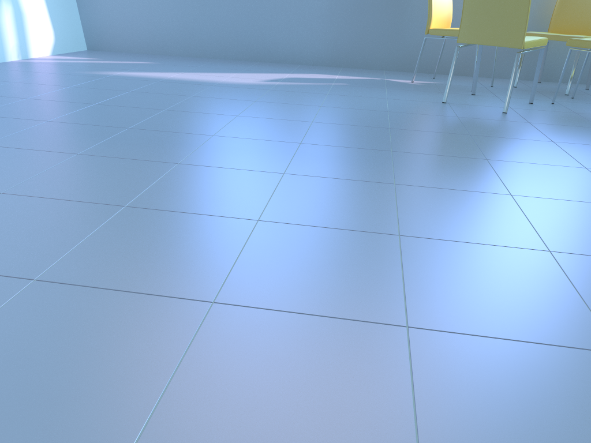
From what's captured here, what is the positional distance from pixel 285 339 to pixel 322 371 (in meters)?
0.10

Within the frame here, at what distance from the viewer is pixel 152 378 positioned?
2.46 feet

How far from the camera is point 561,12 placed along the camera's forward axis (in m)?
3.73

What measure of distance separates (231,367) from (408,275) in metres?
0.46

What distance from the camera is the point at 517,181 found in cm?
169

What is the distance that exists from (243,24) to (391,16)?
3.99ft

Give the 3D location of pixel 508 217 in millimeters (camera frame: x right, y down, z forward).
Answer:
(581, -10, 1394)

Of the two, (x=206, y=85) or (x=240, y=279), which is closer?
(x=240, y=279)

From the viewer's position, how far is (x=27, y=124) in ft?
6.76

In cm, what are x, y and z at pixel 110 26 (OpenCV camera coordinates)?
(-160, -169, 444)

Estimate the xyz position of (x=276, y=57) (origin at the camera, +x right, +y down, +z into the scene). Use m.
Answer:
(-0.16, -1.39, 4.33)

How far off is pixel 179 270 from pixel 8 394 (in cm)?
40

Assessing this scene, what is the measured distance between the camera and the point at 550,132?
2388mm

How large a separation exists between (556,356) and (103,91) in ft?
8.57

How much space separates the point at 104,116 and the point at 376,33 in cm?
264

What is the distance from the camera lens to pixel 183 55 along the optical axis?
4443 millimetres

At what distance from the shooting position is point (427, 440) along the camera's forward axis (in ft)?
2.19

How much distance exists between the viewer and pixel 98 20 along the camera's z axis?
14.5ft

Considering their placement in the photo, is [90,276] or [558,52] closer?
[90,276]

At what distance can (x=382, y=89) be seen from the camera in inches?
132

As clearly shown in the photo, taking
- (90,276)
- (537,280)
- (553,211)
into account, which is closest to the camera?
(90,276)

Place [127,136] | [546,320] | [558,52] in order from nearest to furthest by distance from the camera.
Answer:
[546,320] < [127,136] < [558,52]

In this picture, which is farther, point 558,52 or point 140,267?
point 558,52
